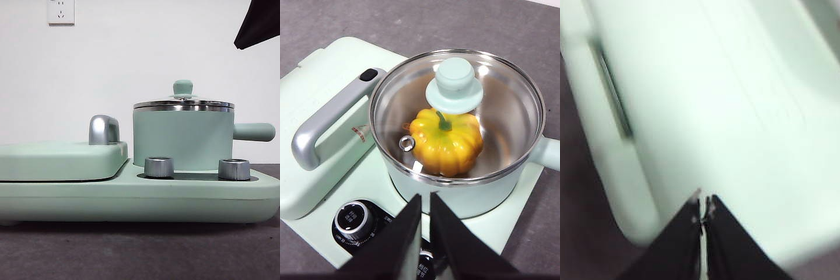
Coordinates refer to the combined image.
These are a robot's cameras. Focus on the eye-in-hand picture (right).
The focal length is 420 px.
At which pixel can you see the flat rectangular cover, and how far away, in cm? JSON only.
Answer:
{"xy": [715, 73], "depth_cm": 25.5}

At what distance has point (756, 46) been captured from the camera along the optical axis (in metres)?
0.266

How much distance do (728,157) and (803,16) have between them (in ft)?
0.393

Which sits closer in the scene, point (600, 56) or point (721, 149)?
point (721, 149)

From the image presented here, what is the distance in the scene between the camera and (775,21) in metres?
0.276

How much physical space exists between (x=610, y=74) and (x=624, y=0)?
52 millimetres

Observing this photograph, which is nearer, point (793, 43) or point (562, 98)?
point (793, 43)

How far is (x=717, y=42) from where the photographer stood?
0.265 metres

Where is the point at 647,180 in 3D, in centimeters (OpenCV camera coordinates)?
(-2.9, 2.2, 23.0)

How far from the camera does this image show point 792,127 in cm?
24.4

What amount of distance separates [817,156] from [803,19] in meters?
0.100

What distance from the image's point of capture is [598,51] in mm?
274

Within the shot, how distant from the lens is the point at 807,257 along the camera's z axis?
30.6cm

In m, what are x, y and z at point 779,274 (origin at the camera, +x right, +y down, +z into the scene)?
(0.015, 0.025, 0.081)

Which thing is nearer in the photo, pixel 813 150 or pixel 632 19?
pixel 813 150

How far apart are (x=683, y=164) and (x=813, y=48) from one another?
11.9 cm

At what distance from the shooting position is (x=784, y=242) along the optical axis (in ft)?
0.718

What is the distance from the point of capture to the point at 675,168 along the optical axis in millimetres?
227
